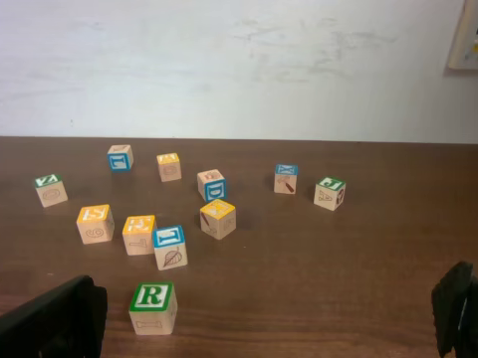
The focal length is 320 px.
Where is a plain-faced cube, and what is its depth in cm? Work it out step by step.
Position in the image: (216, 212)
Endpoints: (218, 199), (218, 239)
Span in pixels = 239 - 199 = 40 px
Physical span ≈ 4.6 cm
Distance from the camera = focal length × physical span / span in pixels = 320 × 4.6 / 40 = 36.8 cm
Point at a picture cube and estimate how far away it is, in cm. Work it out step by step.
Position in the image: (95, 222)
Endpoints: (92, 205), (98, 242)
Span in pixels = √((98 - 92)² + (242 - 205)²) = 37 px
Physical span ≈ 4.2 cm
Distance from the camera = focal length × physical span / span in pixels = 320 × 4.2 / 37 = 36.3 cm
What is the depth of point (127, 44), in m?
0.544
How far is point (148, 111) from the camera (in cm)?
60.5
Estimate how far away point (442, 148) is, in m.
0.605
